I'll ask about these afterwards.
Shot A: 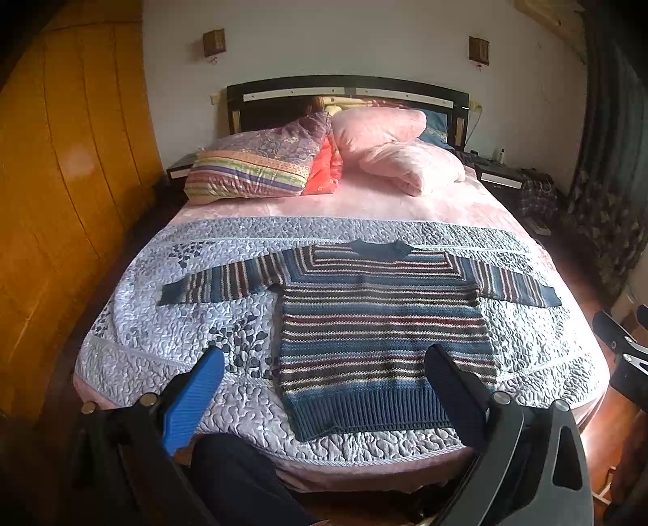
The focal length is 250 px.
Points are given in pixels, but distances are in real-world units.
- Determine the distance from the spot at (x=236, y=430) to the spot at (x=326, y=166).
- Approximately 1069 mm.
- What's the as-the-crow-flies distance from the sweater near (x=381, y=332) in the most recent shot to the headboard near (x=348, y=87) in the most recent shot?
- Looks like 1761 mm.
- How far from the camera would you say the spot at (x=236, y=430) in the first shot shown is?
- I'd say 390 mm.
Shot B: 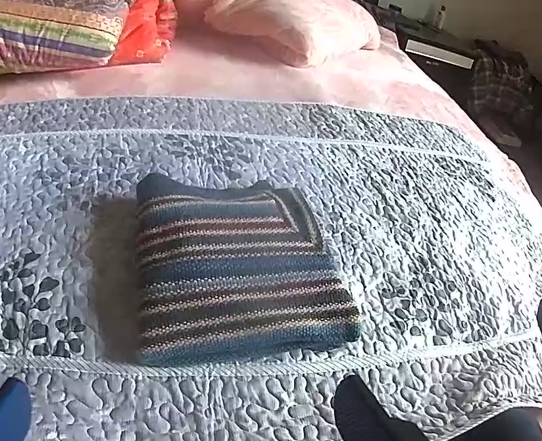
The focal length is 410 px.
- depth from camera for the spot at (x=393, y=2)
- The camera is 1871 mm from the spot at (x=393, y=2).
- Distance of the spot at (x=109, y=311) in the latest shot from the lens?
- It's 381 mm away.
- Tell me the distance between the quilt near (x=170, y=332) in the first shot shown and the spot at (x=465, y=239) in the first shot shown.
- approx 1013 mm
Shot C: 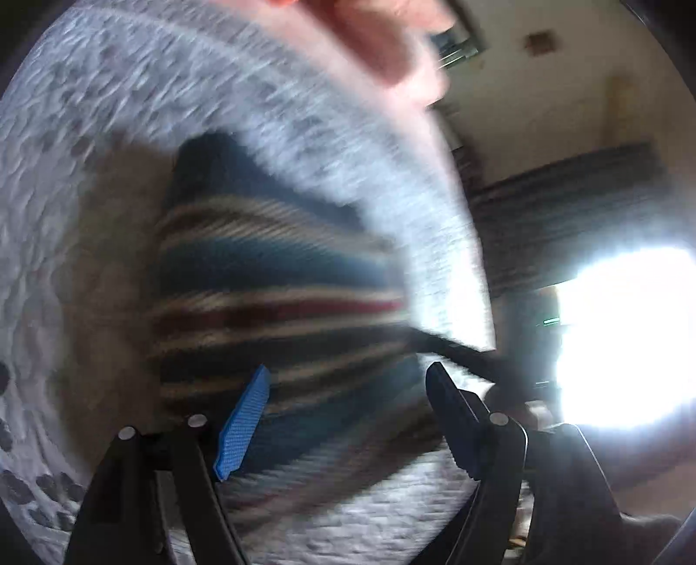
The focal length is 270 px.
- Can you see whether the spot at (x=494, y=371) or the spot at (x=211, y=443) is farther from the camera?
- The more distant is the spot at (x=494, y=371).
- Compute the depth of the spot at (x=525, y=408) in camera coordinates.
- I'd estimate 167 mm.
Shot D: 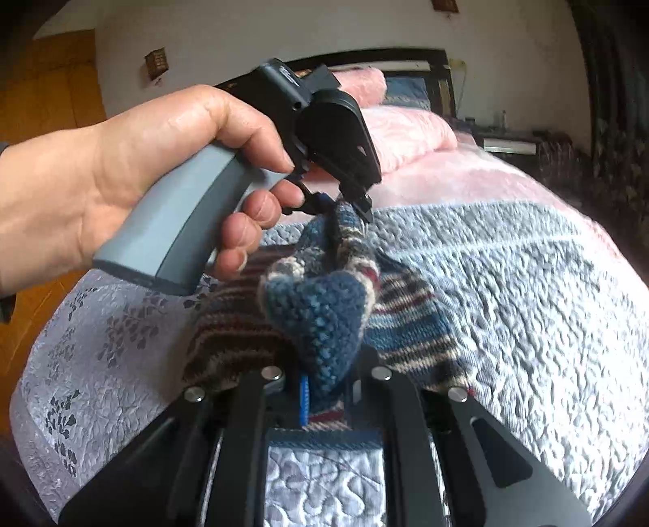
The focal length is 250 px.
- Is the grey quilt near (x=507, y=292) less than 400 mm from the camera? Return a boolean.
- True
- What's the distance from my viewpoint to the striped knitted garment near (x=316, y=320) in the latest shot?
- Estimated at 86 mm.
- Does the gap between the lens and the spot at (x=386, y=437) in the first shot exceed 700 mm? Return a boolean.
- False
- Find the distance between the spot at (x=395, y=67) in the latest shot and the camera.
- Approximately 1136 mm.
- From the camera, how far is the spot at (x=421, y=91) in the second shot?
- Close to 1064 mm.
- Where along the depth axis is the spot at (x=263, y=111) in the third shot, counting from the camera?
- It's roughly 197 mm from the lens.
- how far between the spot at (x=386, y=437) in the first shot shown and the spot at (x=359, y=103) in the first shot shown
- 1433 mm
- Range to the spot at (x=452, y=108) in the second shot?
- 1055 mm.
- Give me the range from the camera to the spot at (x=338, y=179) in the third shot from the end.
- It's roughly 626 mm from the lens.
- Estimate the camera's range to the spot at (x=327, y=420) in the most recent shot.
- Maybe 158 mm.
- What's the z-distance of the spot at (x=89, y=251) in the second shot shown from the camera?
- 434 mm or so.
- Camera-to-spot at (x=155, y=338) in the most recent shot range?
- 311 mm from the camera.
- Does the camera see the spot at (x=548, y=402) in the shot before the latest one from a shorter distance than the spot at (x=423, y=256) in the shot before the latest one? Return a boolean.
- True
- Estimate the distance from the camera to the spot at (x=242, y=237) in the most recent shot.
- Approximately 129 mm.
